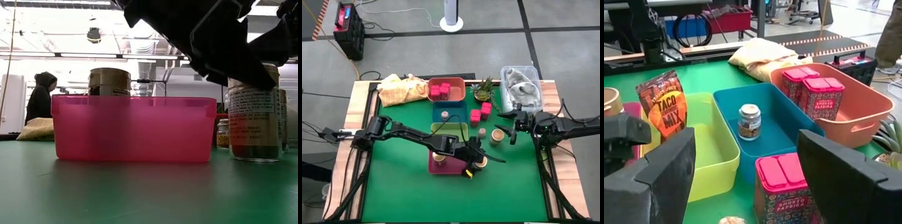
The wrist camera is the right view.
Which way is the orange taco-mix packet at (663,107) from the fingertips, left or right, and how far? I'd say 4.4in left.
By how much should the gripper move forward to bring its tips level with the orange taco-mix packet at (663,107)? The orange taco-mix packet at (663,107) is 9.2in ahead.
